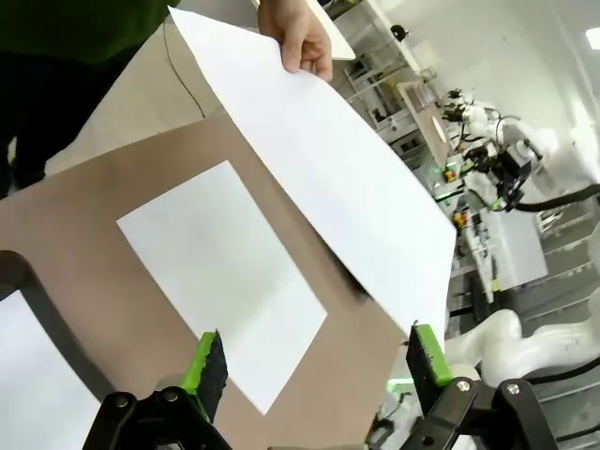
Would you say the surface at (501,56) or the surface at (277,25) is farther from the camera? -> The surface at (501,56).
